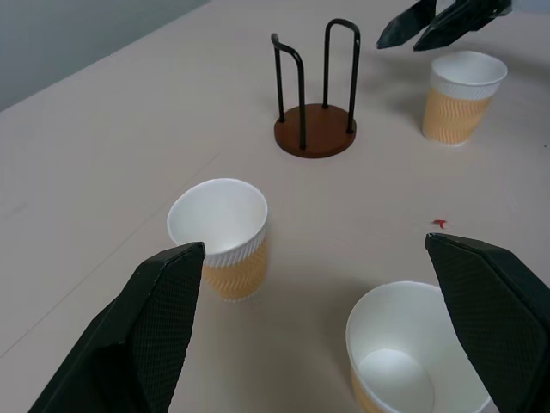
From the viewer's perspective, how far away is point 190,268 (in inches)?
3.63

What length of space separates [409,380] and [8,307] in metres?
0.34

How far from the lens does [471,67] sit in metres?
0.34

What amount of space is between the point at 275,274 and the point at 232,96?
0.29m

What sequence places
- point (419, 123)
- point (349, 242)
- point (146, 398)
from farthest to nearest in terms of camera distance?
point (419, 123), point (349, 242), point (146, 398)

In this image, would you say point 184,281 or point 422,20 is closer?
point 184,281

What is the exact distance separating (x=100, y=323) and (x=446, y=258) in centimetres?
8.7

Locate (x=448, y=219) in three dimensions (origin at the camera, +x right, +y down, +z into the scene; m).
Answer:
(0.161, 0.011, 0.314)

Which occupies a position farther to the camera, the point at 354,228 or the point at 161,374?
the point at 354,228

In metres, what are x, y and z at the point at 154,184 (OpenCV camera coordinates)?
(-0.137, -0.026, 0.382)

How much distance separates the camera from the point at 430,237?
0.345 feet

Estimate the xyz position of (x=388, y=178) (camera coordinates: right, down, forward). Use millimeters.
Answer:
(119, -31, 359)

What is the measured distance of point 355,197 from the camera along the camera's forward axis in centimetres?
34.6

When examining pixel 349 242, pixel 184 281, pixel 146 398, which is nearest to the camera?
pixel 146 398

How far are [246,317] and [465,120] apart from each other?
292 millimetres

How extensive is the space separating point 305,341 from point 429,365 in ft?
0.29

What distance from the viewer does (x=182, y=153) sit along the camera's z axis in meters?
0.41

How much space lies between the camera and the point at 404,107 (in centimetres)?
42.9

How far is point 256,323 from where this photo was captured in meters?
0.27

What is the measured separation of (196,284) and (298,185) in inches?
10.83

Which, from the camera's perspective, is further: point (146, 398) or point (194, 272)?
point (194, 272)

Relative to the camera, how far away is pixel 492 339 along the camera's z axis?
72mm

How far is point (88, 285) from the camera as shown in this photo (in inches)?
12.00
